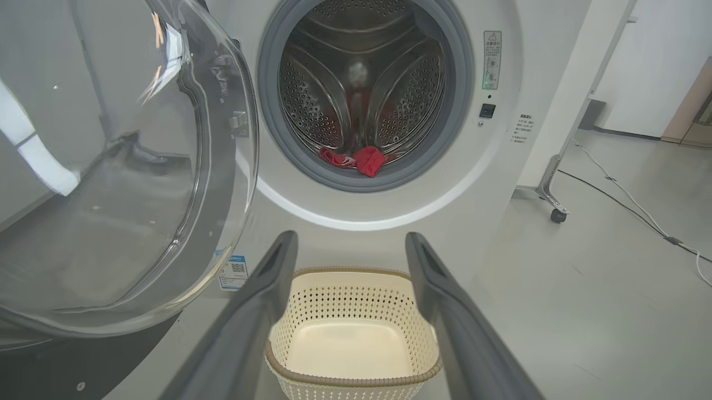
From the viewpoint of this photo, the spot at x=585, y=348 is 61cm away.
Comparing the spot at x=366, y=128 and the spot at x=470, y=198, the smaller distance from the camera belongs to the spot at x=470, y=198.
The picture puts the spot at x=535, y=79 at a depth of 38cm.
